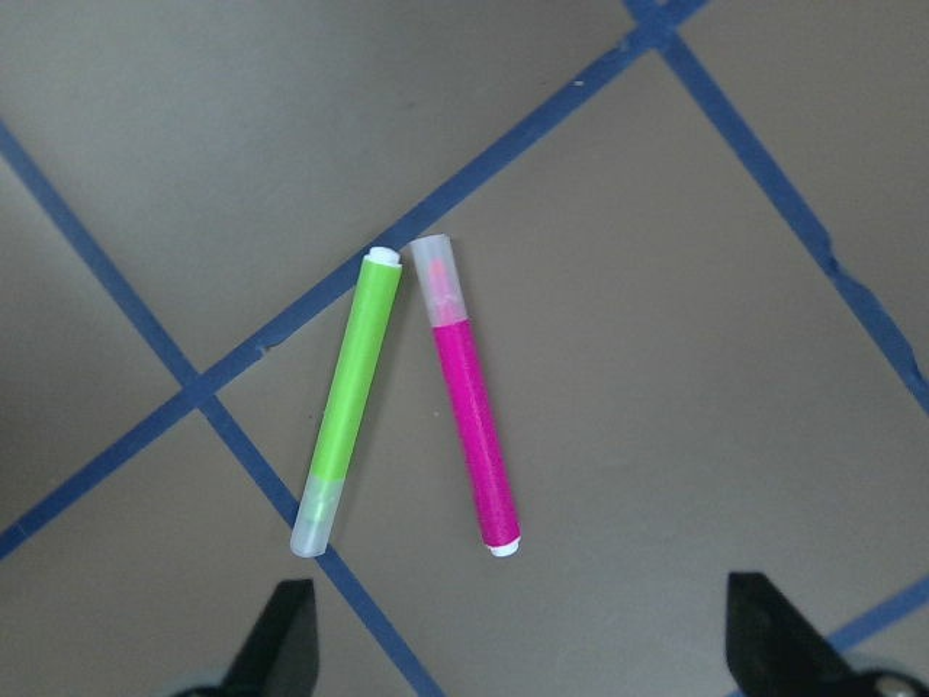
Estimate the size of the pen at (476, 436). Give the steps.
Real size ≈ 13.3 cm
Endpoints: (428, 237), (506, 555)
Apparent size = sqrt((506 - 428)^2 + (555 - 237)^2) = 327 px
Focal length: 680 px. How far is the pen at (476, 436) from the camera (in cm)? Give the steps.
Distance = focal length * real size / apparent size = 680 * 13.3 / 327 = 27.7 cm
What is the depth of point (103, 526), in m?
0.308
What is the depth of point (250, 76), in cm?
27.6
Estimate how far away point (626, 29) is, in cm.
25.7
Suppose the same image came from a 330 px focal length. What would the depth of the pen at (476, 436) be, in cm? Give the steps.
Distance = focal length * real size / apparent size = 330 * 13.3 / 327 = 13.4 cm
